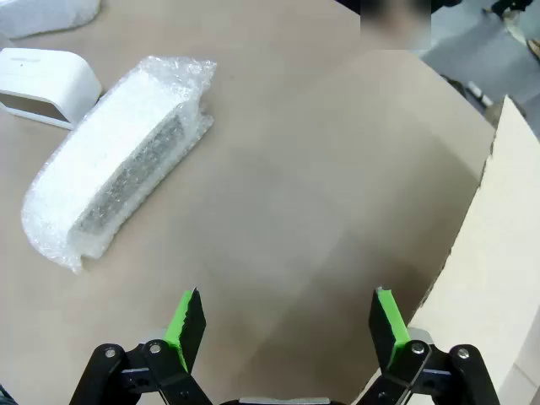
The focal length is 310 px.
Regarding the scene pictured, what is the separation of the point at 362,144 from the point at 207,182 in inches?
5.83

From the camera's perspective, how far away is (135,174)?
203mm

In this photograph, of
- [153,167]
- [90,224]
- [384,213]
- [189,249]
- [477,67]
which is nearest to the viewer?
[90,224]

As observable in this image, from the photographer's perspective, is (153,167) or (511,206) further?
(153,167)

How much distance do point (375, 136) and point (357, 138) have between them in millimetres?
21

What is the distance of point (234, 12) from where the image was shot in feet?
0.961

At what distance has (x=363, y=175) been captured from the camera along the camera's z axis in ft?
0.896

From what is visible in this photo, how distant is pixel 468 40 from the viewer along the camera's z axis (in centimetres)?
150.6

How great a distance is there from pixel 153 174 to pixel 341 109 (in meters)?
0.184

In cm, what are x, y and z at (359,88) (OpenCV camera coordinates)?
(9.2, -12.5, 29.0)

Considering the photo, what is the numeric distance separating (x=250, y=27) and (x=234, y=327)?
0.299 m

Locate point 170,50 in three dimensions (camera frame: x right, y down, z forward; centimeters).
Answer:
(-10.3, -16.5, 27.7)

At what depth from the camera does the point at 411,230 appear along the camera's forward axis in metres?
0.269

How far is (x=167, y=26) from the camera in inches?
11.09

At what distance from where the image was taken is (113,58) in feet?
0.884

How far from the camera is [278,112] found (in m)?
0.275

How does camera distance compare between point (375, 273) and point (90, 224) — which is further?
point (375, 273)

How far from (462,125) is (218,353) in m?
0.352

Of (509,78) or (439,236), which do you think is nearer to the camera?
(439,236)

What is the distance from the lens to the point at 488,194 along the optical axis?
149 millimetres

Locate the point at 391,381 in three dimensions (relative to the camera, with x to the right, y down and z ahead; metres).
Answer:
(0.035, 0.050, 0.074)

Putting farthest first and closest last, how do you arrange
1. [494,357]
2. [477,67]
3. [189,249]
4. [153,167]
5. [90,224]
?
[477,67], [189,249], [153,167], [90,224], [494,357]

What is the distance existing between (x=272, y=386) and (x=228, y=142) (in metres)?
0.218
